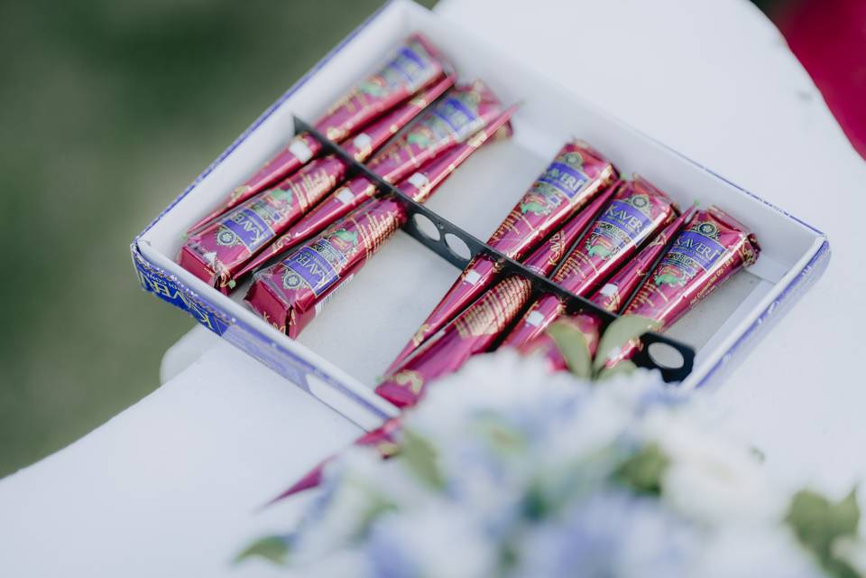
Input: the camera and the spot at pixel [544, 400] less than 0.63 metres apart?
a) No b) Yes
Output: b
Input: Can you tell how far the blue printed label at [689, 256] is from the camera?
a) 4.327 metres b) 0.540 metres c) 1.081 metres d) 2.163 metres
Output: b
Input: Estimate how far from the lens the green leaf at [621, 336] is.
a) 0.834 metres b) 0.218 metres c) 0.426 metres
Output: c
